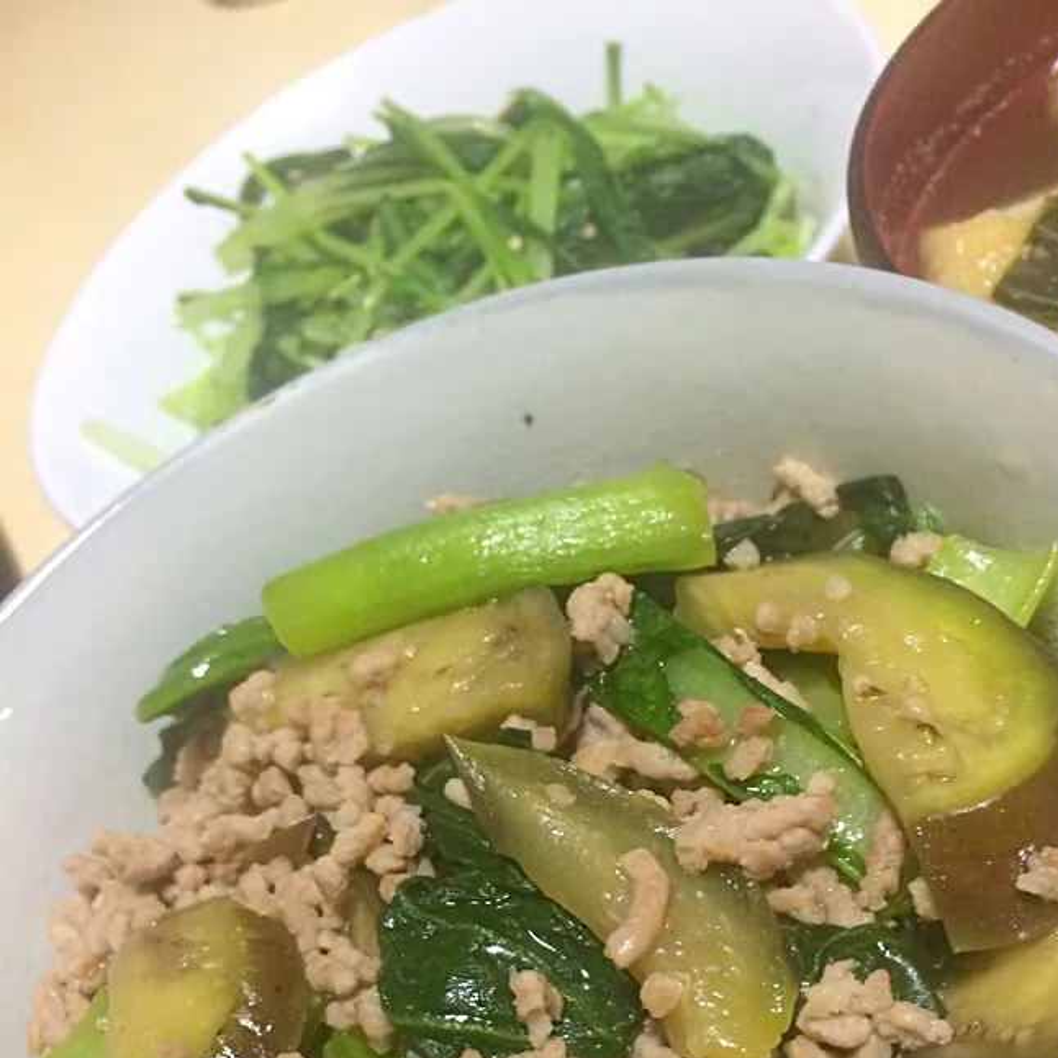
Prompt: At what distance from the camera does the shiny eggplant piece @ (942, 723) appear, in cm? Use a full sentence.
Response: The estimated depth of the shiny eggplant piece @ (942, 723) from the camera is 22.5cm.

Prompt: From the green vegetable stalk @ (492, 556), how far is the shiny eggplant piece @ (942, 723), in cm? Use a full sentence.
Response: Between the green vegetable stalk @ (492, 556) and the shiny eggplant piece @ (942, 723), the distance is 6.0cm.

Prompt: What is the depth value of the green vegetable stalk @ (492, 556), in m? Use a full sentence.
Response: From the lens, the green vegetable stalk @ (492, 556) is about 0.253m away.

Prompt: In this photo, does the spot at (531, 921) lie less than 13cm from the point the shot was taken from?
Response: no

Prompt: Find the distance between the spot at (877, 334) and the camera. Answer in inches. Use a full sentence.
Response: Along the camera's viewing axis, the spot at (877, 334) is 9.7in out.

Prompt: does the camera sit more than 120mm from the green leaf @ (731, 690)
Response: yes

